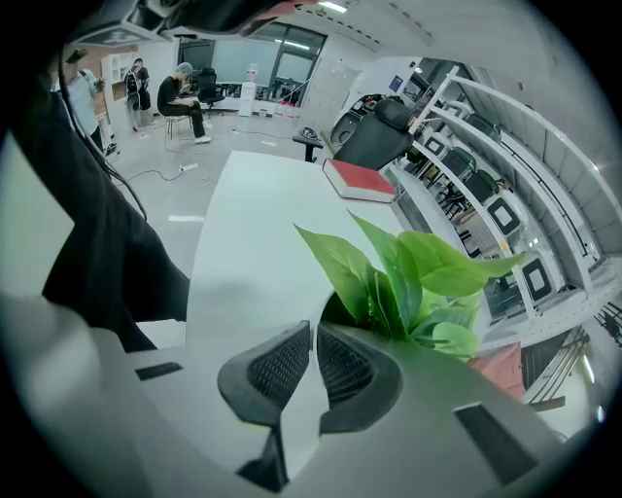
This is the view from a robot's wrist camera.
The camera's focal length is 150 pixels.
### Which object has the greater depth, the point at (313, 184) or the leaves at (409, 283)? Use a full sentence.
For the point at (313, 184) versus the leaves at (409, 283), the deeper object is the point at (313, 184).

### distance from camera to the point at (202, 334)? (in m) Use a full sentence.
The range from the camera to the point at (202, 334) is 0.164 m.

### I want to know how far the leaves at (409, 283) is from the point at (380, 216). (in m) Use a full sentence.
distance from the leaves at (409, 283) to the point at (380, 216) is roughly 0.444 m

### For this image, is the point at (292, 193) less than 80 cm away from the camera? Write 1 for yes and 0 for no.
1

